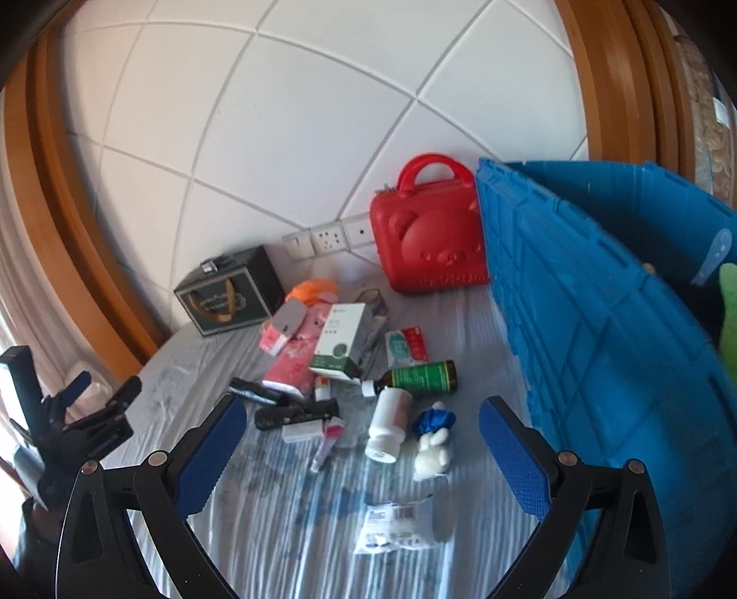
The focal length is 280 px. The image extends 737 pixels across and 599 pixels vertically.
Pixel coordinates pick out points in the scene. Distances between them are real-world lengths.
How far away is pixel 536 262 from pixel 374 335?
336 mm

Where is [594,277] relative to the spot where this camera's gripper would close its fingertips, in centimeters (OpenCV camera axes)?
(13.3, -5.8, -0.6)

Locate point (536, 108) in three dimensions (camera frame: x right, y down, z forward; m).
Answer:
(0.409, -0.487, 0.443)

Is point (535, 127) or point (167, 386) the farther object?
point (167, 386)

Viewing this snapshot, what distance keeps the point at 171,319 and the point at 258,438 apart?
69.8cm

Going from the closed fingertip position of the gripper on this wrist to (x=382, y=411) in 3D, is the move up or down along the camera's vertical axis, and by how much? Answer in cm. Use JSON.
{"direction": "down", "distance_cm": 9.4}

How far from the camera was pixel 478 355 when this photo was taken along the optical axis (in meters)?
0.45

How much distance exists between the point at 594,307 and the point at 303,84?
0.65 meters

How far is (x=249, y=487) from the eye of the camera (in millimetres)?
351

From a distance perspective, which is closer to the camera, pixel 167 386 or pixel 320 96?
pixel 320 96

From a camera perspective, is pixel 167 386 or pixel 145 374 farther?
pixel 145 374

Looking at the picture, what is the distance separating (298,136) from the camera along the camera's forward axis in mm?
533

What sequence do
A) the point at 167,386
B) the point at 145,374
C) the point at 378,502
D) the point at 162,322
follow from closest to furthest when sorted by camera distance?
the point at 378,502 < the point at 167,386 < the point at 145,374 < the point at 162,322

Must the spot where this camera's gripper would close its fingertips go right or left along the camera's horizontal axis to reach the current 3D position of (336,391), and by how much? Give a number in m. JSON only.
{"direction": "left", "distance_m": 0.046}

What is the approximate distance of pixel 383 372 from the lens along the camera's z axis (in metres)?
0.47

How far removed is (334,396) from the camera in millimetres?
462

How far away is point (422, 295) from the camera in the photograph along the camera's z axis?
2.022 feet

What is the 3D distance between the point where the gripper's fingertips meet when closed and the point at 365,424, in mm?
305

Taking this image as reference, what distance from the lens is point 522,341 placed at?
29.4 cm

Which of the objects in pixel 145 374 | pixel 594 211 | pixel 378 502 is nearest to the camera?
pixel 378 502

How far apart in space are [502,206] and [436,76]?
1.360ft

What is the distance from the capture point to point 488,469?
0.964 feet

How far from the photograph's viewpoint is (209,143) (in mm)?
525

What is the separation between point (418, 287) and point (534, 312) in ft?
1.19

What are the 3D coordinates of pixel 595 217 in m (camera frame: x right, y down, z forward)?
(0.416, -0.173, 0.360)

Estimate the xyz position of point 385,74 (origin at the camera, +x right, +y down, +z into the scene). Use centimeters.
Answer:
(4.7, -50.7, 44.2)

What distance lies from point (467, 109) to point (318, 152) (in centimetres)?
35.0
